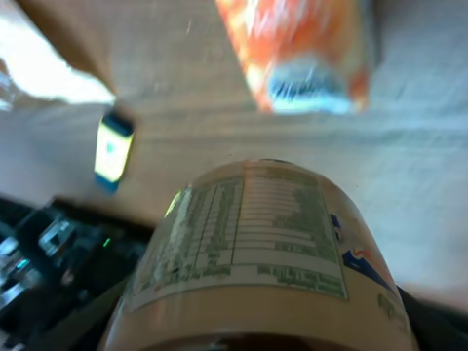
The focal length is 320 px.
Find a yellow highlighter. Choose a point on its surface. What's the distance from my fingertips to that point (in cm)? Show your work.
Where the fingertips would meet: pixel (259, 290), depth ≈ 9.5 cm
Yellow highlighter: pixel (114, 139), depth ≈ 25.0 cm
Forward = object depth - fingertip depth = 25.0 - 9.5 = 15.5 cm
Right of the fingertips ≈ -11.5 cm
Down from the fingertips ≈ -6.2 cm
Distance = √(forward² + right² + down²) = √(15.5² + (-11.5)² + (-6.2)²) = 20.3 cm
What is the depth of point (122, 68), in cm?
20.4
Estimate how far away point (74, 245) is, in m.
0.397
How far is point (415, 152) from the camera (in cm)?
16.1
